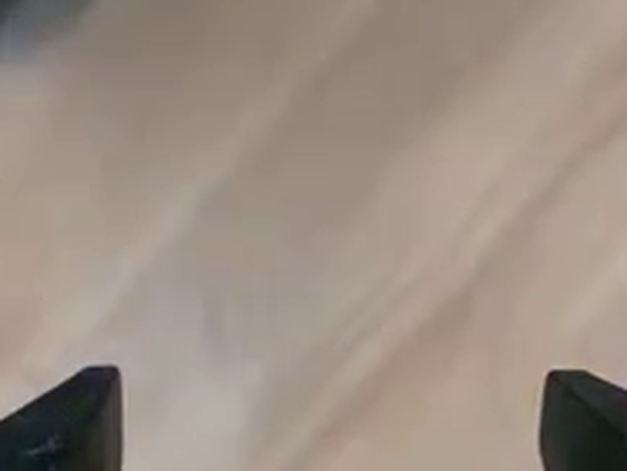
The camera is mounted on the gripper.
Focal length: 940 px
The distance of the surface at (625, 299) from the surface at (405, 47) is about 8.1 centimetres.
The surface at (625, 299) is at a depth of 23.3 centimetres.
The range from the camera to the surface at (218, 275) is 24.3 centimetres.
From the surface at (437, 59) to the surface at (530, 377) it is 8.4 centimetres.
The camera is separated from the surface at (206, 117) by 23.2 centimetres.
Going straight from the surface at (420, 117) to the surface at (218, 275) covers 6.6 centimetres.
